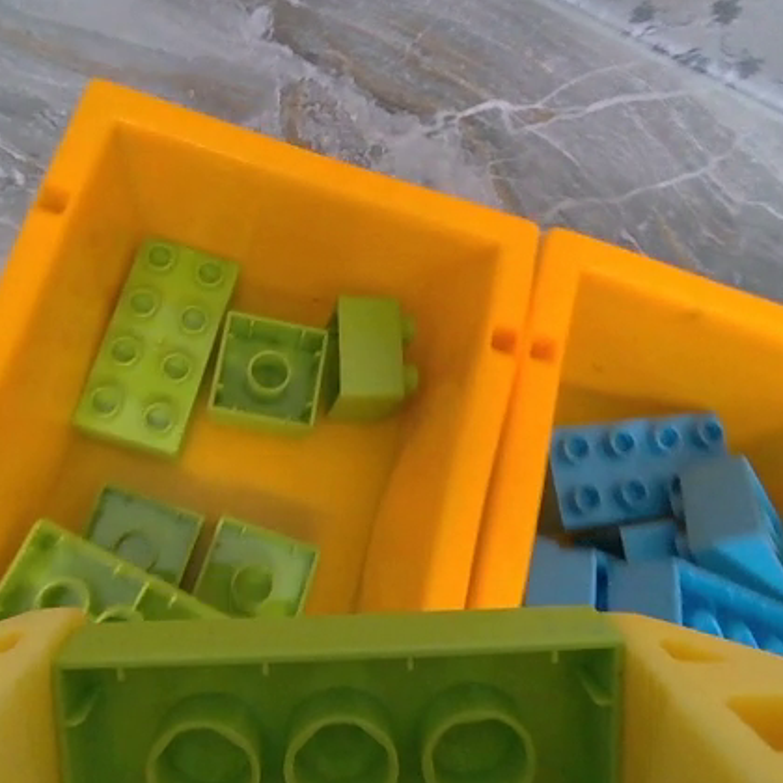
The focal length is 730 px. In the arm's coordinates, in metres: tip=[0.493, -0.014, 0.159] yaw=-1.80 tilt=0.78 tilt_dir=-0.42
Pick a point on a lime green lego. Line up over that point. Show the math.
Lime green lego: at (340, 714)
Going straight down, the gripper lands at: (340, 656)
Offset right in the image: about -0.003 m
Offset up in the image: about -0.006 m
Image right, in the arm's axes = (cos(yaw), sin(yaw)) = (cos(-1.80), sin(-1.80)) = (-0.227, -0.974)
Image up, in the arm's axes = (-sin(yaw), cos(yaw)) = (0.974, -0.227)
Move = offset right * image right + offset up * image up = -0.003 * (-0.227, -0.974) + (-0.006) * (0.974, -0.227) = (-0.005, 0.004) m
Goal = tip + move = (0.493, -0.014) + (-0.005, 0.004) = (0.488, -0.010) m
Length of the move = sqrt((-0.005)^2 + 0.004^2) = 0.006 m
Lined up to begin with (within 0.02 m)? 0.006 < 0.02, so yes
